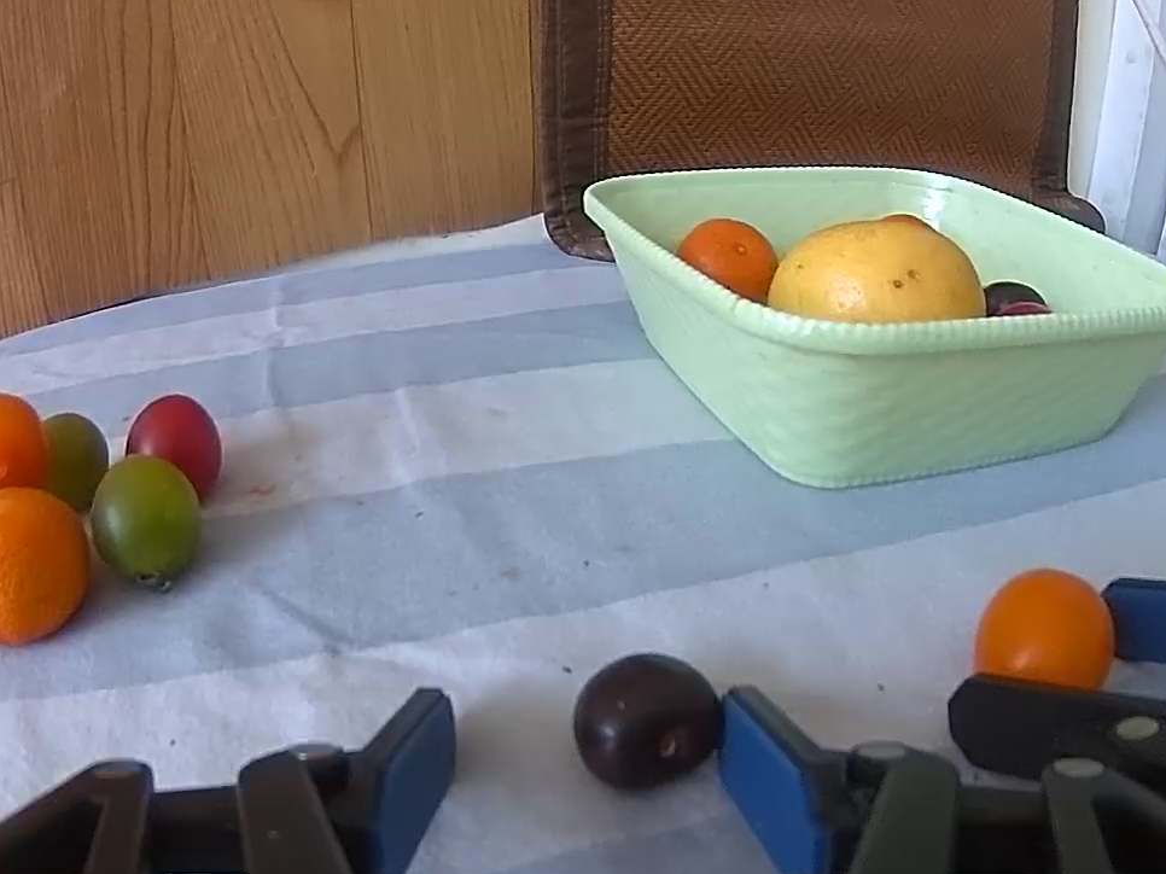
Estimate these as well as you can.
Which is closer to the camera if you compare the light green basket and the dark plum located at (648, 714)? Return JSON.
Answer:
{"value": "dark plum"}
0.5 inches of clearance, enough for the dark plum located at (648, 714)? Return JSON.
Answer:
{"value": false}
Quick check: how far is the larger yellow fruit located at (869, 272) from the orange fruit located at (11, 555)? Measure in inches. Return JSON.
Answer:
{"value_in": 8.7}
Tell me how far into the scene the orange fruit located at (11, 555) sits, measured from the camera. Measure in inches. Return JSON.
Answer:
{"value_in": 6.8}
